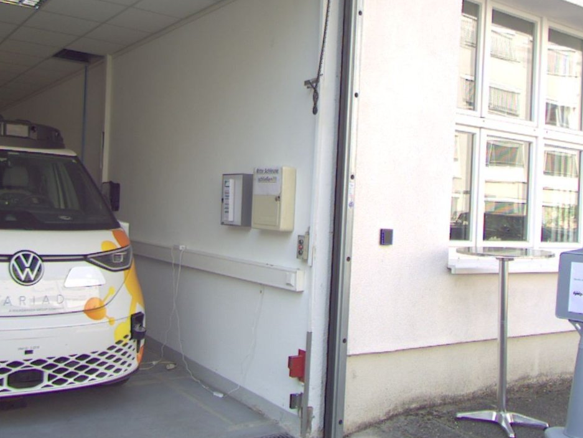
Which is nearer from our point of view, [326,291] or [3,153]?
[326,291]

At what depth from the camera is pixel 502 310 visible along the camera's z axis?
16.7 ft

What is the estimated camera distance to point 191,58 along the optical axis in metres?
5.29

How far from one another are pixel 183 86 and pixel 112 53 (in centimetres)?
186

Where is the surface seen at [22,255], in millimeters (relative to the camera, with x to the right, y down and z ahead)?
(-1720, 227, 3743)

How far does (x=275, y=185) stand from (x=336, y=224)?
52cm

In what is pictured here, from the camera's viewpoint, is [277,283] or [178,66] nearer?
[277,283]

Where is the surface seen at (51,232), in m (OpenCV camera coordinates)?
(-1.62, 0.09, 3.98)

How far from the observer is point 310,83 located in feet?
13.3

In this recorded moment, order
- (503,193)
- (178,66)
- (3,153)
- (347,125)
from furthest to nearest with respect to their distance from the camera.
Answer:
1. (503,193)
2. (178,66)
3. (3,153)
4. (347,125)

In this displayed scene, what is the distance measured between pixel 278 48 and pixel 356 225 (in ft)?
4.37

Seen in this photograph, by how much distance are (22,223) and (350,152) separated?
2.21m

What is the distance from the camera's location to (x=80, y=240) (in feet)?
13.3

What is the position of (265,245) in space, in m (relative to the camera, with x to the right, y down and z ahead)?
(-0.20, 0.18, 4.38)

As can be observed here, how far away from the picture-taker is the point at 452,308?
4684 mm

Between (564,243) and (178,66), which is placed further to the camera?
(564,243)

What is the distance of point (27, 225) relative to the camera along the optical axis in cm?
392

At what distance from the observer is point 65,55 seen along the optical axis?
802 centimetres

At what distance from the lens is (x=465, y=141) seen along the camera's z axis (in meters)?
5.26

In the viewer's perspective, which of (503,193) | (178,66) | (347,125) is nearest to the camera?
(347,125)

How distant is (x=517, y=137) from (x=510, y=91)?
3.17 m

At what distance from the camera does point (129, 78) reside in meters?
6.39

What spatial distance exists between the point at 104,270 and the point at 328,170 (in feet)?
5.54
